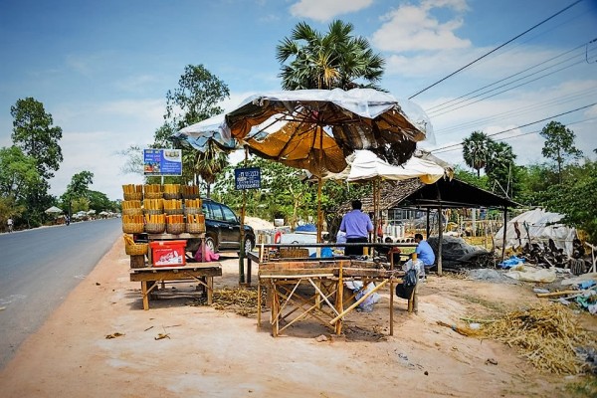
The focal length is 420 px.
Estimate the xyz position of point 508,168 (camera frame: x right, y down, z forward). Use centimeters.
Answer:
(2470, -356, 4903)

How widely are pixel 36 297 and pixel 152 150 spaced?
3767 millimetres

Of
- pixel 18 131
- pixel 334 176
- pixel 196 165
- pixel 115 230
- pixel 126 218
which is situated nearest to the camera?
pixel 126 218

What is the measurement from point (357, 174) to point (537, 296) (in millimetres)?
5138

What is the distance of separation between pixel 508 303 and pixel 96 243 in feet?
63.6

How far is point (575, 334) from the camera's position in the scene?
6219 mm

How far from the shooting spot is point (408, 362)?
4.91 meters

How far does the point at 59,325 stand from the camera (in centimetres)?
604

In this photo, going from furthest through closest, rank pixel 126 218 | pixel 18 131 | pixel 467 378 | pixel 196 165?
1. pixel 18 131
2. pixel 196 165
3. pixel 126 218
4. pixel 467 378

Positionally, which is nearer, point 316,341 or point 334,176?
point 316,341

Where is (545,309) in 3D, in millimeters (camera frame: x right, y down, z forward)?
(4007, 1798, 6770)

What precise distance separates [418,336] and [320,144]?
4572mm

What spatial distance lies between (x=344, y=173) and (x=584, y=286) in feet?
20.9

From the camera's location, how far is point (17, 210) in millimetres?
39188

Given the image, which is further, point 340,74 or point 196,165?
point 196,165

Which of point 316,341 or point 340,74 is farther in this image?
point 340,74

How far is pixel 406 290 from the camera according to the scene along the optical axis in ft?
23.7

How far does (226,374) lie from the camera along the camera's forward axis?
4.20m

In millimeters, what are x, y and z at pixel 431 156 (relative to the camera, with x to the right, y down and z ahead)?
(3341, -1064, 10508)

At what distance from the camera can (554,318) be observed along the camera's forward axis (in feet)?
21.2

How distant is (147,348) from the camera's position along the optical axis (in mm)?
4977

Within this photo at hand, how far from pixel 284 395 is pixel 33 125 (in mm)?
57820

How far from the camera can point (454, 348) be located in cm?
572
